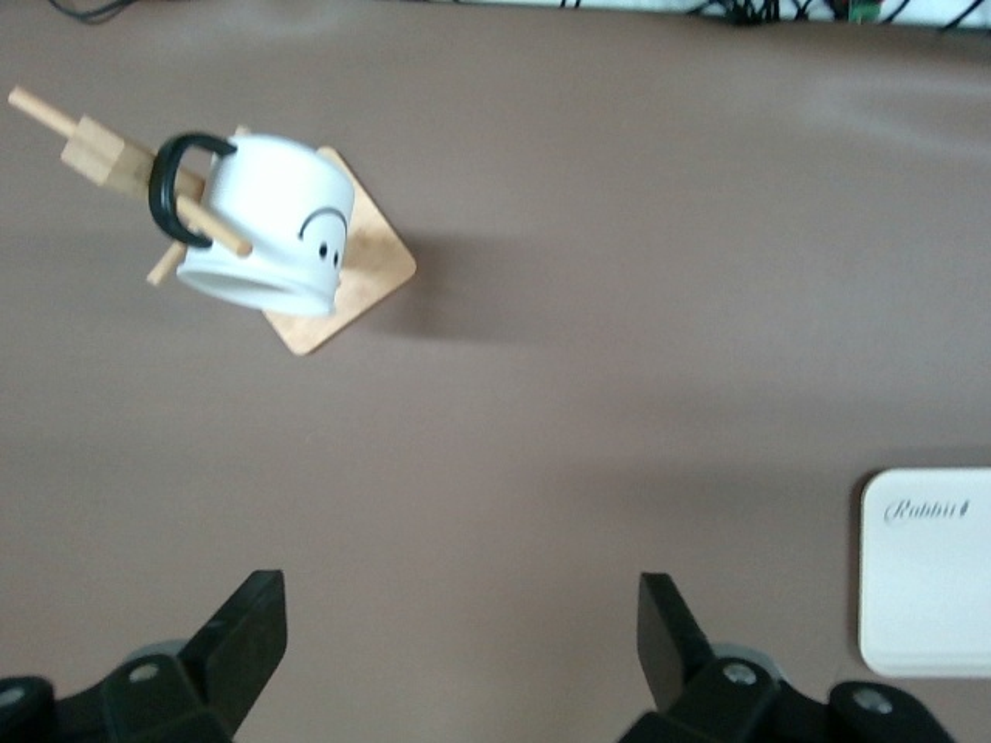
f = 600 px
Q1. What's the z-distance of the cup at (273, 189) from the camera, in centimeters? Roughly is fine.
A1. 34

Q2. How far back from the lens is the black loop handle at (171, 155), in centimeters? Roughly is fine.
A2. 31

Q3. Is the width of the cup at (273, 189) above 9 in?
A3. no

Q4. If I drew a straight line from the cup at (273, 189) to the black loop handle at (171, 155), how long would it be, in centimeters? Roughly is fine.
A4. 5

